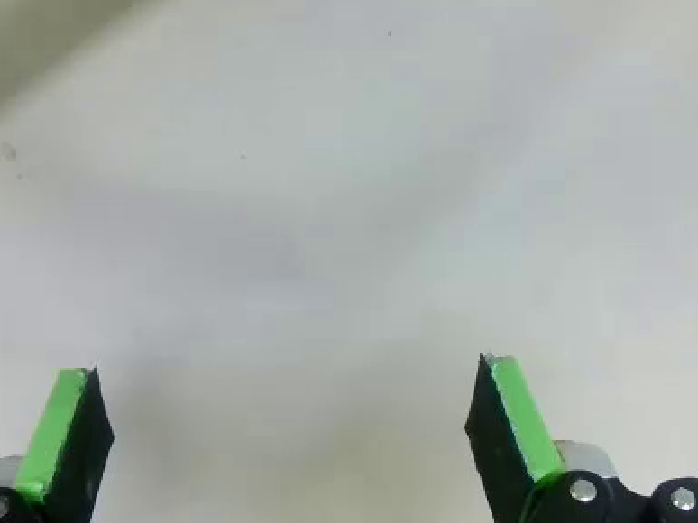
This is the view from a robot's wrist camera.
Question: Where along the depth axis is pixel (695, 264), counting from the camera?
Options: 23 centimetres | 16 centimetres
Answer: 23 centimetres

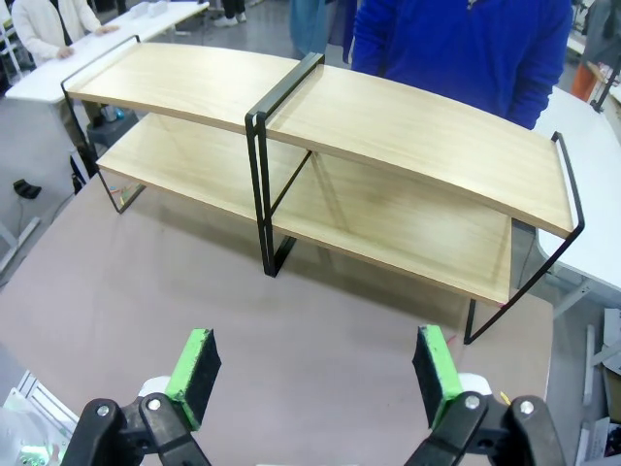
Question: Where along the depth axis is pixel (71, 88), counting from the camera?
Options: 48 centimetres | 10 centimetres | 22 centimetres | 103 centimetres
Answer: 48 centimetres

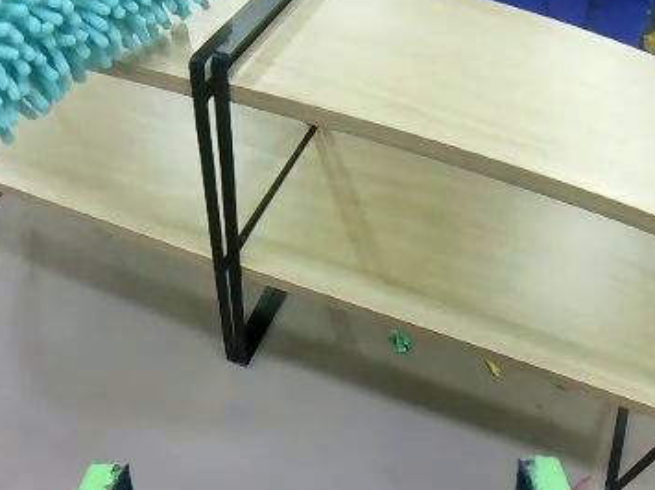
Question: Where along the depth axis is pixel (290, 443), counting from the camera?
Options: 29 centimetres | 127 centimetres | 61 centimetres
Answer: 61 centimetres

